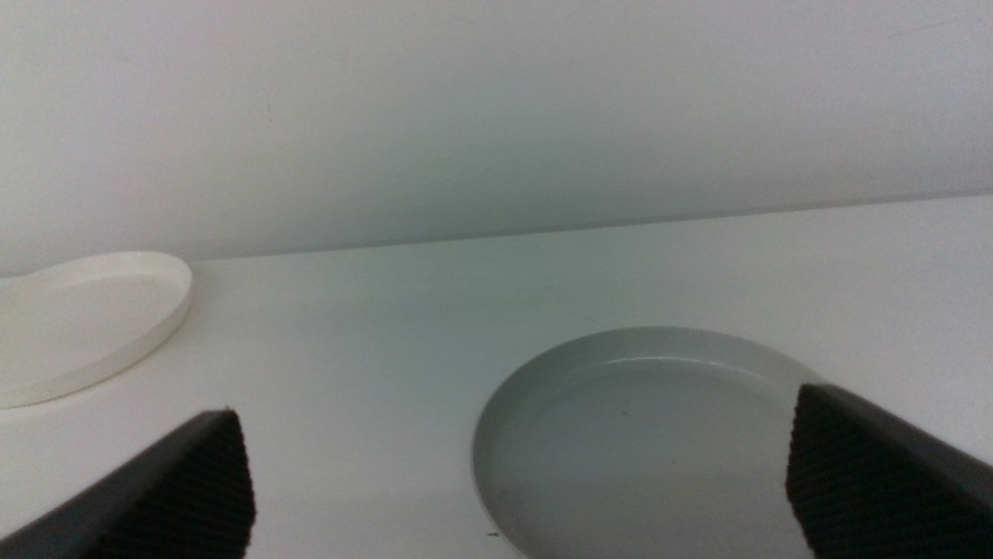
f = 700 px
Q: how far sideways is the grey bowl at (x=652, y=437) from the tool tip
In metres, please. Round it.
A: 0.08 metres to the right.
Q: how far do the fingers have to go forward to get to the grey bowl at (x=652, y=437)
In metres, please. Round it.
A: 0.22 metres.
